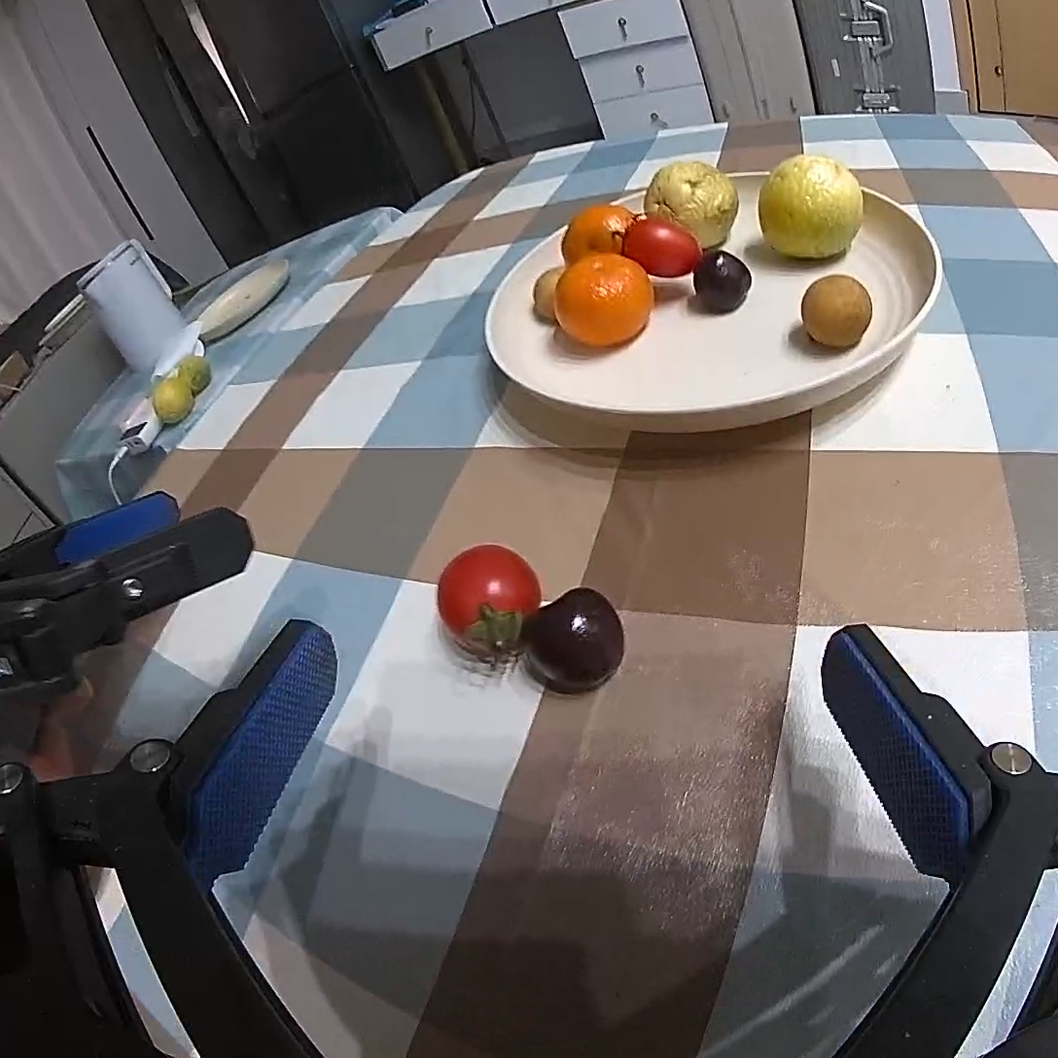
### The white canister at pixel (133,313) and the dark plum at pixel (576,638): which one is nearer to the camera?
dark plum

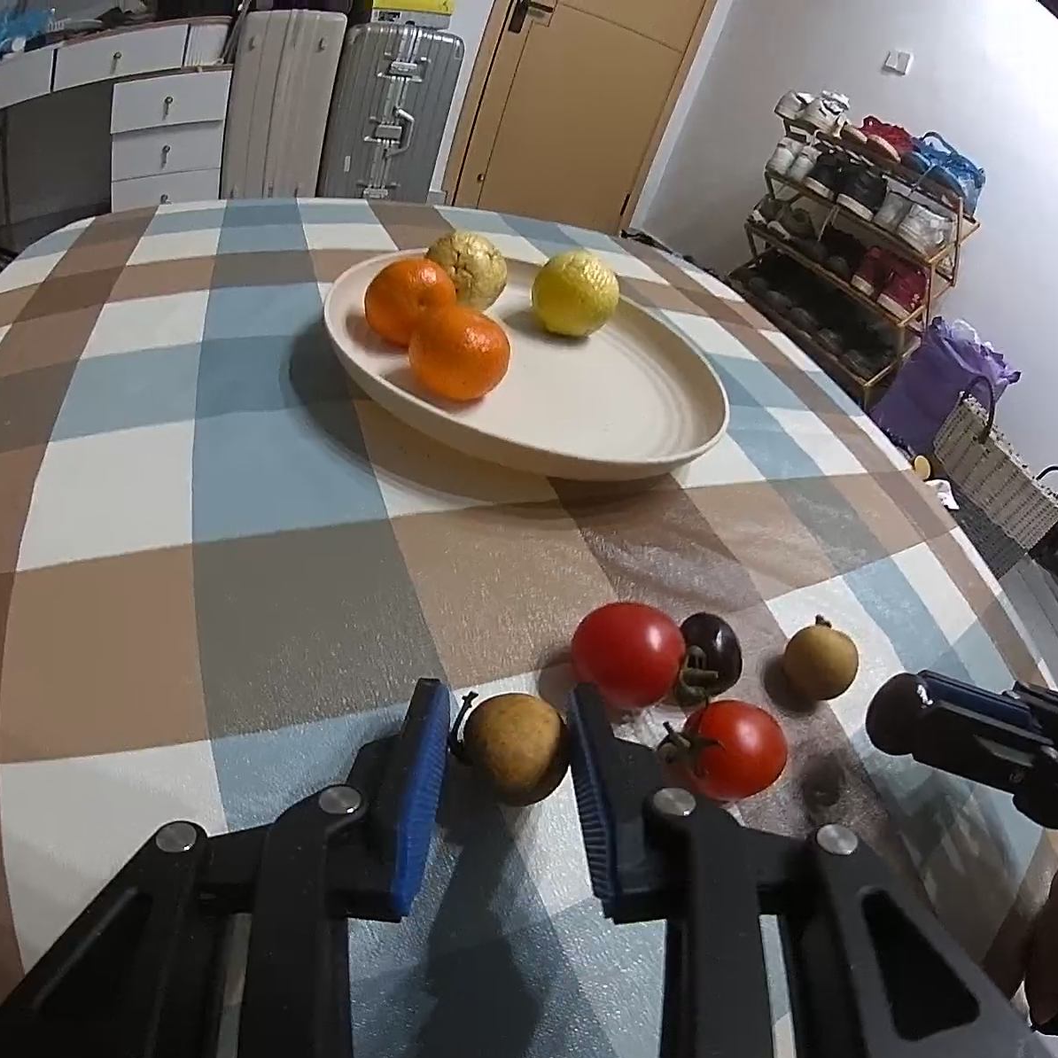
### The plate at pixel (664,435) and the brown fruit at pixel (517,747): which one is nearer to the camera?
brown fruit

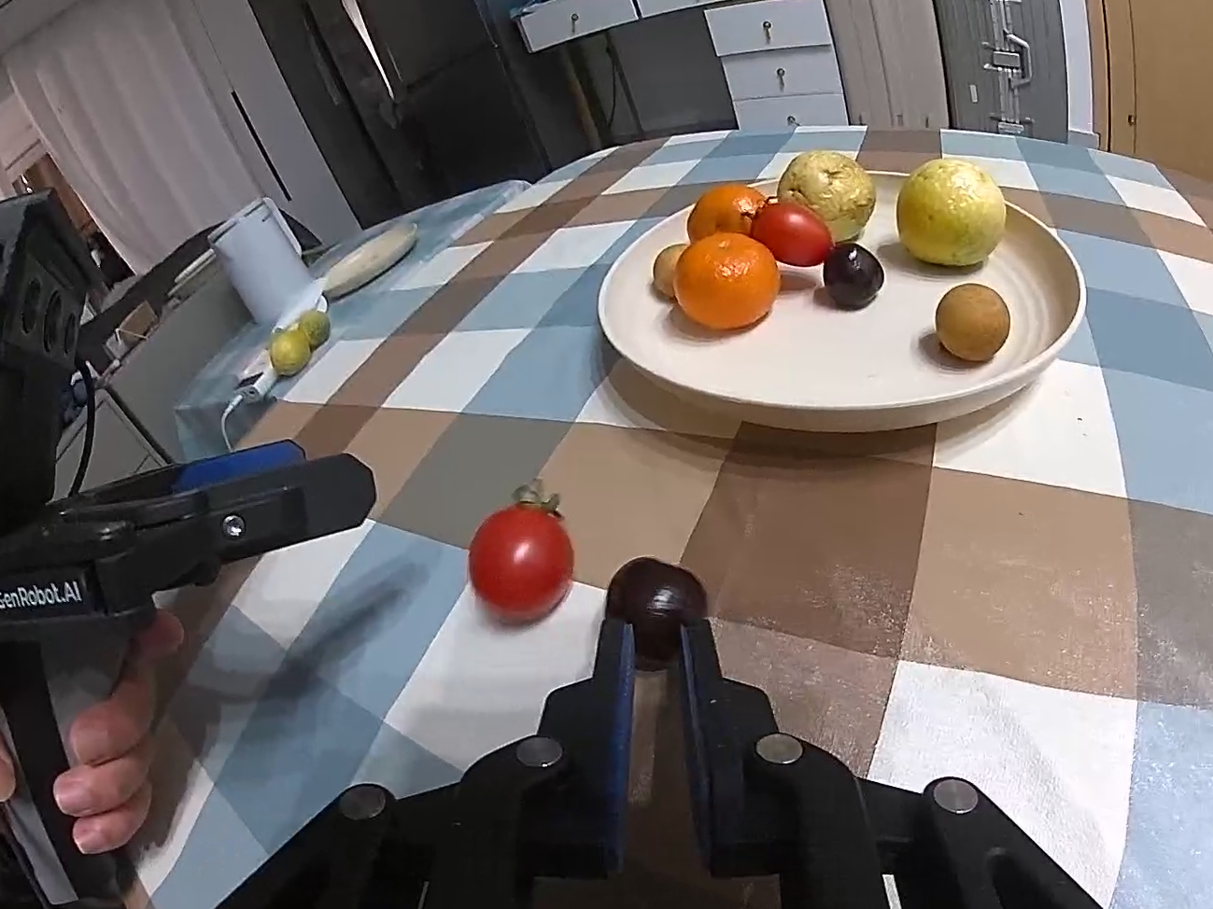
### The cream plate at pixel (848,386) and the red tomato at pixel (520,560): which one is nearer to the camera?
red tomato

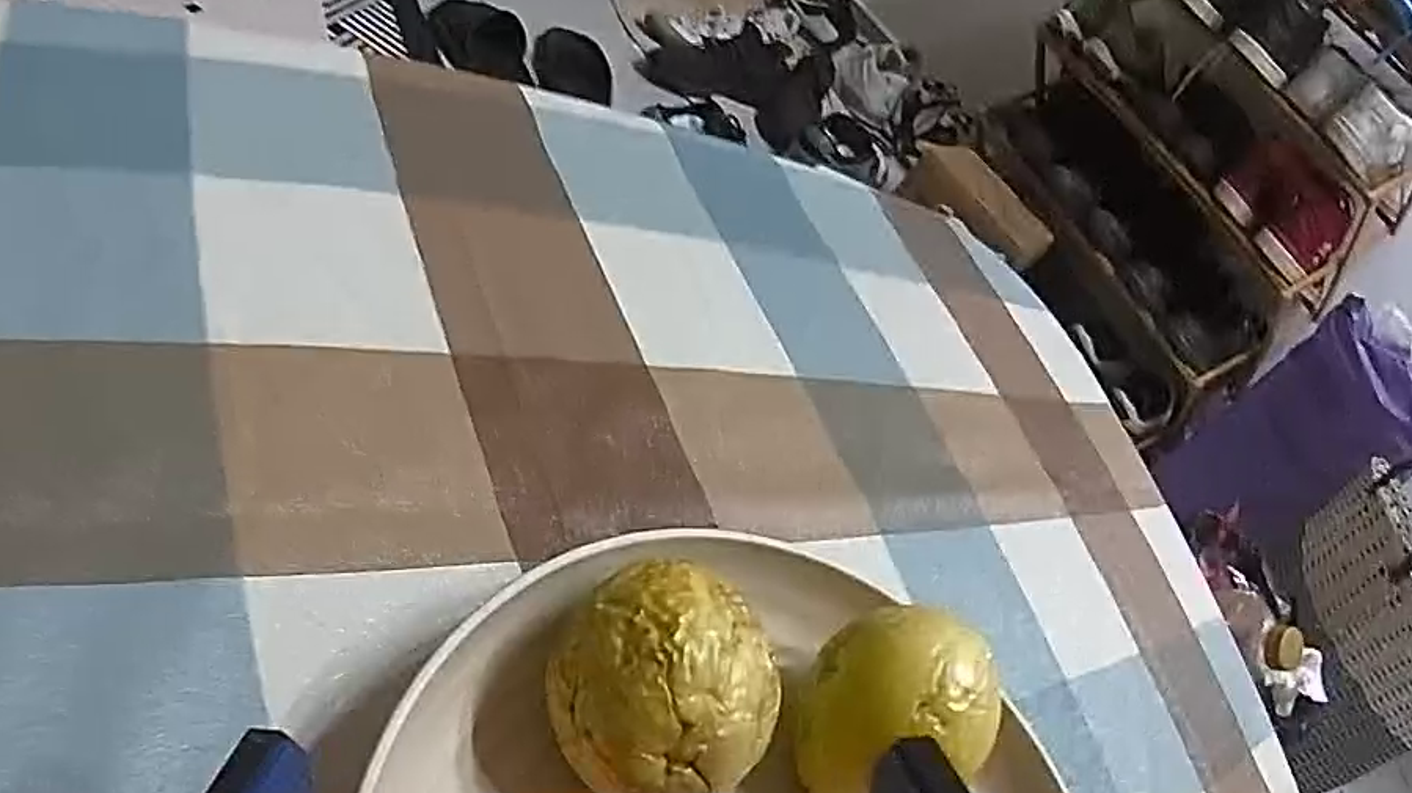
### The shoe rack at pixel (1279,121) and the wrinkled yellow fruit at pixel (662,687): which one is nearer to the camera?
wrinkled yellow fruit

